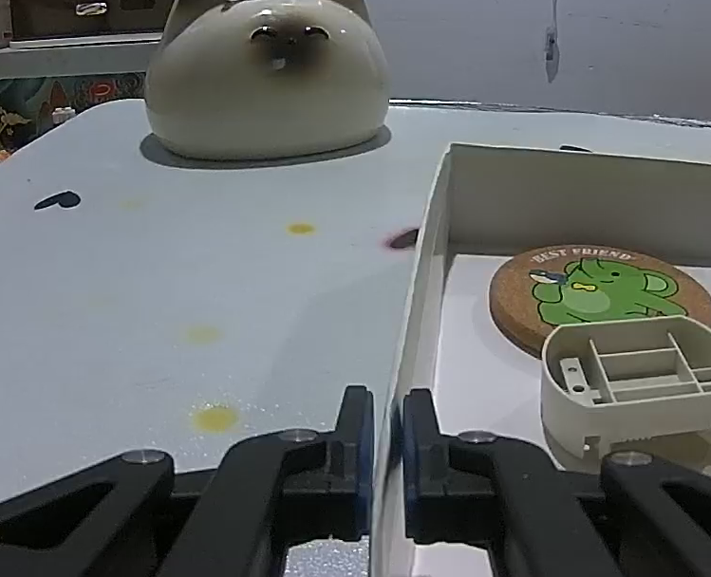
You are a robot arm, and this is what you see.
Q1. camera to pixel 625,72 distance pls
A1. 113.1 cm from the camera.

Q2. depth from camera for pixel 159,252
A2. 34.8 cm from the camera.

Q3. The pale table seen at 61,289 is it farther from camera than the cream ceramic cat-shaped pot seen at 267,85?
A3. nope

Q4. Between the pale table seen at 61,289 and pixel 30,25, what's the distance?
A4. 87.2 cm

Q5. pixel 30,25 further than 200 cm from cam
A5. nope

